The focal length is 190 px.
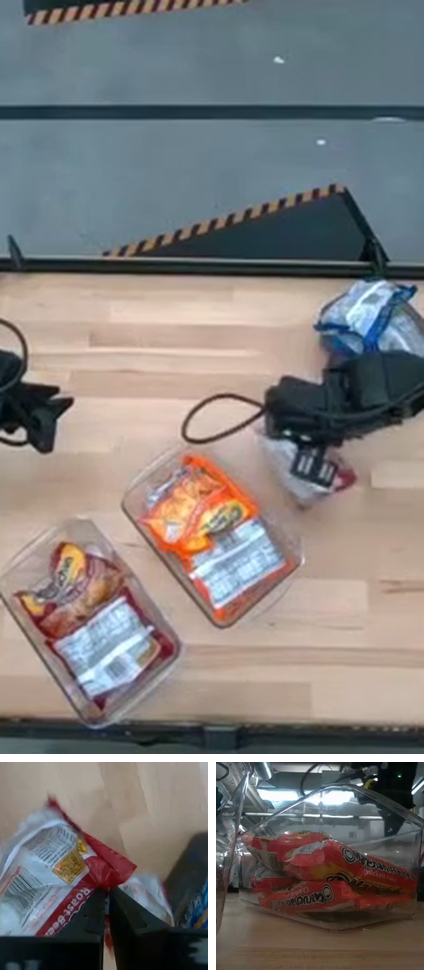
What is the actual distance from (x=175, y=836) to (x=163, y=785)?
69 millimetres

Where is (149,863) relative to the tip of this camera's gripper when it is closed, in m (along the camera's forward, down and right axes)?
(0.149, -0.022, 0.060)

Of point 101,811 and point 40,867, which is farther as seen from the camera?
point 101,811

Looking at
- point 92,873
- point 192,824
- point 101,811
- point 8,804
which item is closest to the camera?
point 92,873

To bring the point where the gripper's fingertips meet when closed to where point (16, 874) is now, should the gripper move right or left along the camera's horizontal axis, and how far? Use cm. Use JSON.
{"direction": "left", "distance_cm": 5.4}

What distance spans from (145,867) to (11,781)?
0.191 metres

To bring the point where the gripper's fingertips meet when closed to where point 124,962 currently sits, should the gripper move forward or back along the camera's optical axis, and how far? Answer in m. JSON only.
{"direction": "back", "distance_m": 0.036}

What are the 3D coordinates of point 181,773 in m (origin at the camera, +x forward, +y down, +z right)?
(0.253, -0.120, 0.100)

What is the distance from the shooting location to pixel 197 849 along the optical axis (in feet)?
0.849

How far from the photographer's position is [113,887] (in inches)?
4.08

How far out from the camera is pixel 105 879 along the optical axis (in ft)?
0.342

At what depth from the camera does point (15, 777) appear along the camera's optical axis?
0.619 feet

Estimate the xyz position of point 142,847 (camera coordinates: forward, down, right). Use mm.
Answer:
(251, -24, 50)

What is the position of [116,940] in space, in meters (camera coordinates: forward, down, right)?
(0.083, 0.033, 0.005)

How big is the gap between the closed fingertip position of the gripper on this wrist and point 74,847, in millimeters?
35

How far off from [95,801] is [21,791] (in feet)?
0.272

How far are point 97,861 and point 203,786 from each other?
237mm

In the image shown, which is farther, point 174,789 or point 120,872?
point 174,789

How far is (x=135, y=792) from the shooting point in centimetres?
23.6

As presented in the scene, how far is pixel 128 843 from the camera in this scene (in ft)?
0.798

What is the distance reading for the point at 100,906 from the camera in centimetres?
7.9

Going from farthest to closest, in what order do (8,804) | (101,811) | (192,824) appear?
1. (192,824)
2. (101,811)
3. (8,804)

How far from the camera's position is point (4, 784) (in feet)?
0.610

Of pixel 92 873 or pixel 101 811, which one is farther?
pixel 101 811

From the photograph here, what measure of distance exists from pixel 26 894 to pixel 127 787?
0.183 m

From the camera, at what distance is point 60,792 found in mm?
206

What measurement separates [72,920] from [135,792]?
20.9cm
